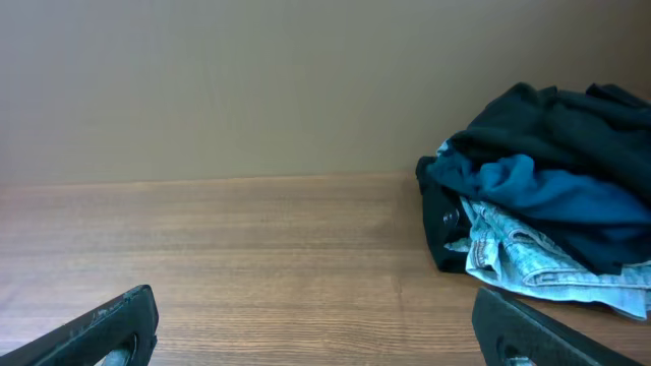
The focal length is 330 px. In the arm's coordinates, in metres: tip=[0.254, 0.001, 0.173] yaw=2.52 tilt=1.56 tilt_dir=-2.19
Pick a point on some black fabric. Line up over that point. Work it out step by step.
Black fabric: at (446, 223)
Where the gripper would land: below the picture
Error right in the picture ≈ 0.139 m
Error up in the picture ≈ 0.270 m
Picture right, in the arm's axes = (cos(yaw), sin(yaw)) = (cos(2.52), sin(2.52)) = (-0.813, 0.582)
Picture up, in the arm's axes = (-sin(yaw), cos(yaw)) = (-0.582, -0.813)
Move = error right · picture right + error up · picture up = 0.139 · (-0.813, 0.582) + 0.270 · (-0.582, -0.813) = (-0.270, -0.139) m
New position = tip + move = (0.254, 0.001) + (-0.270, -0.139) = (-0.016, -0.138) m
Length of the move = √((-0.270)² + (-0.139)²) = 0.304 m
Already lined up (within 0.02 m)? 0.304 ≥ 0.02, so no
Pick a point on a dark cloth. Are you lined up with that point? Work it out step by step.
Dark cloth: at (582, 132)
Where the gripper would land: below the picture
Error right in the picture ≈ 0.265 m
Error up in the picture ≈ 0.261 m
Picture right, in the arm's axes = (cos(yaw), sin(yaw)) = (cos(2.52), sin(2.52)) = (-0.813, 0.582)
Picture up, in the arm's axes = (-sin(yaw), cos(yaw)) = (-0.582, -0.813)
Move = error right · picture right + error up · picture up = 0.265 · (-0.813, 0.582) + 0.261 · (-0.582, -0.813) = (-0.367, -0.058) m
New position = tip + move = (0.254, 0.001) + (-0.367, -0.058) = (-0.113, -0.057) m
Length of the move = √((-0.367)² + (-0.058)²) = 0.372 m
Lined up (within 0.02 m)? 0.372 ≥ 0.02, so no
